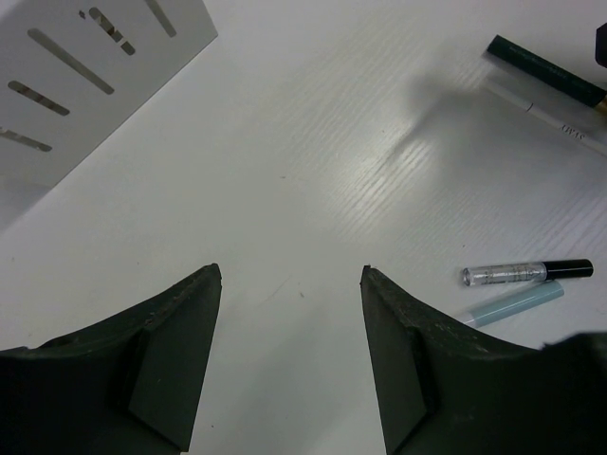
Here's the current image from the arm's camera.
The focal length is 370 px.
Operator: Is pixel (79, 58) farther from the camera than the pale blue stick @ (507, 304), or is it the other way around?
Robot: Farther: the pale blue stick @ (507, 304)
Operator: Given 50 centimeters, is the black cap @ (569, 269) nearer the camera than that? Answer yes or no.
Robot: Yes.
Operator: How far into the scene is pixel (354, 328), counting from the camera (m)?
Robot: Approximately 0.286 meters.
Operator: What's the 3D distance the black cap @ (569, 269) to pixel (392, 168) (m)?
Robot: Best guess: 0.150 meters.
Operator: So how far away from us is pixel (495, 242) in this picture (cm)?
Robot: I'd estimate 28.4 centimeters.
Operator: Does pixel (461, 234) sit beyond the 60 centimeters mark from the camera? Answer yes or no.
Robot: No.
